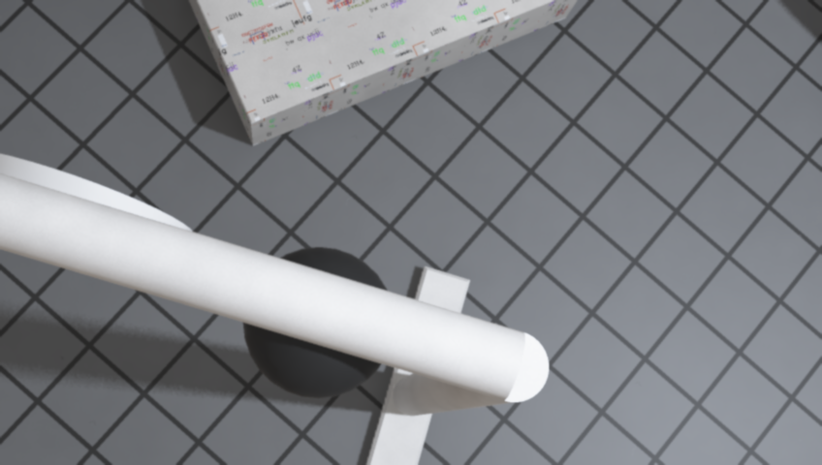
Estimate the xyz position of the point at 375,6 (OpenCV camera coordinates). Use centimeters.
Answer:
(-2.2, -13.8, 72.8)

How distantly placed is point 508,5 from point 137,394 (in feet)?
1.08

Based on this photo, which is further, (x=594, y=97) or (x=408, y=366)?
(x=594, y=97)

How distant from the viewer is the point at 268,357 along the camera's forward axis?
43.1 cm

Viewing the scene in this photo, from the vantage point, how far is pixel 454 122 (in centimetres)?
78.2

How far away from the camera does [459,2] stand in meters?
0.73

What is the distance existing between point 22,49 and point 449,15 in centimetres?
27.2

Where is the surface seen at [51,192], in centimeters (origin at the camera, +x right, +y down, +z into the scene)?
(-12.1, -1.4, 40.4)

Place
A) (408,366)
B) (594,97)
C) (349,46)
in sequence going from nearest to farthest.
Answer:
(408,366), (349,46), (594,97)

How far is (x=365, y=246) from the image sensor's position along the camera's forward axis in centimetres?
76.2

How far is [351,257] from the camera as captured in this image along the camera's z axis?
0.45m

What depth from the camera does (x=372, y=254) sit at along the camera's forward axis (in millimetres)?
762

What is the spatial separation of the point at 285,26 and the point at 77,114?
149 mm

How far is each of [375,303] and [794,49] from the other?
515 millimetres

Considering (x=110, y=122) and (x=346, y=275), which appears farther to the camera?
(x=110, y=122)

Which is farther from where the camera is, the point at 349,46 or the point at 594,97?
the point at 594,97

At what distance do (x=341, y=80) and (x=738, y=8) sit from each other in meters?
0.29

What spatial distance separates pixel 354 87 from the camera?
0.73 meters

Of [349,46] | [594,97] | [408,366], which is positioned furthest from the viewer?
[594,97]

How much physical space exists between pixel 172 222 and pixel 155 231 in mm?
66

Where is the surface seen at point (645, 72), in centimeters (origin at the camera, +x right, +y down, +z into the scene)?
(15.7, -10.7, 80.2)

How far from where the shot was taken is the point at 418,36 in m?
0.73

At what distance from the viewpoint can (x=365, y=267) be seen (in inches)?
17.50
